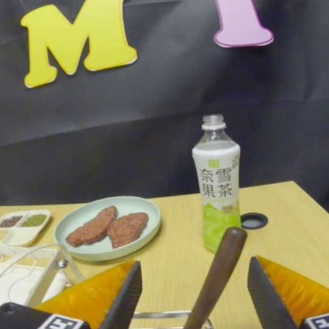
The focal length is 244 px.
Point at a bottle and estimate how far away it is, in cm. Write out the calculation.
Pixel: (218, 184)
Edges: (198, 186), (239, 180)
Size in pixels = √((239 - 198)² + (186 - 180)²) = 41 px
Physical size ≈ 4.9 cm
Depth = focal length · physical size / size in pixels = 244 · 4.9 / 41 = 29.2 cm
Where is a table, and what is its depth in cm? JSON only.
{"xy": [308, 244], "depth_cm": 34.1}
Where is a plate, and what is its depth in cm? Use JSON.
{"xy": [108, 251], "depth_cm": 32.8}
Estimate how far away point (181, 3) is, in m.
0.48
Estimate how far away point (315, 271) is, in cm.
27.7
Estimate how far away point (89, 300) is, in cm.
9.1
